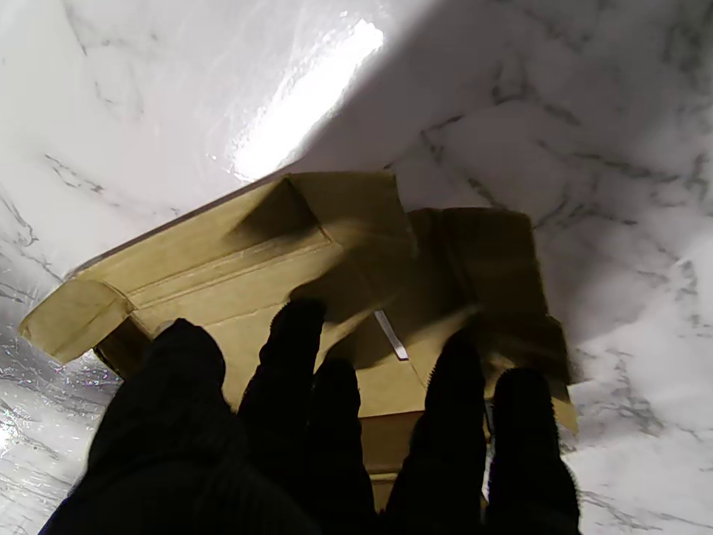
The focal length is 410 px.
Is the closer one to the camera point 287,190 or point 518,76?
point 518,76

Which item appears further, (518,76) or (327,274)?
(327,274)

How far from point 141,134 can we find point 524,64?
112 millimetres

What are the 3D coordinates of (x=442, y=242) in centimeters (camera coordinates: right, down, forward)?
(2.5, -0.7, 12.1)

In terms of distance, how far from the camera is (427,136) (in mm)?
116

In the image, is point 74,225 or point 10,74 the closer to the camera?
point 10,74

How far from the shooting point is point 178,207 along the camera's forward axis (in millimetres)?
140

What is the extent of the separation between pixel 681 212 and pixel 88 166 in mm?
186

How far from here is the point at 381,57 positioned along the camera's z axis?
0.346ft

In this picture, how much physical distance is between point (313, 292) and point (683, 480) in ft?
0.650

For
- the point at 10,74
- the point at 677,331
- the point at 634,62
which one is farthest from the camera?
the point at 677,331

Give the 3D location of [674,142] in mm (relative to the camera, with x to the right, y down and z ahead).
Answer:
(80, -31, 109)

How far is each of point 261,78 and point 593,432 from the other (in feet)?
0.637

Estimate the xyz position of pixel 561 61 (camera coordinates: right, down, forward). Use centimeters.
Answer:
(4.8, -4.9, 10.2)

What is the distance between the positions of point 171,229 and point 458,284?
0.101 m

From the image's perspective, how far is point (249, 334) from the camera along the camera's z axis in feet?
0.541

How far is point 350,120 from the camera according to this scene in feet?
0.380

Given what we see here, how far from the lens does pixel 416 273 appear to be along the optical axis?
0.129m

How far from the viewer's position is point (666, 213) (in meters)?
0.120

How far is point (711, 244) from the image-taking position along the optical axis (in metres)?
0.124

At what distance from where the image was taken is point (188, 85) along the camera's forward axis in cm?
11.5

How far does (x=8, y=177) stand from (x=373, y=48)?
14.3cm

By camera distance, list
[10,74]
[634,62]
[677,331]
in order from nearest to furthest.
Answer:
[634,62]
[10,74]
[677,331]
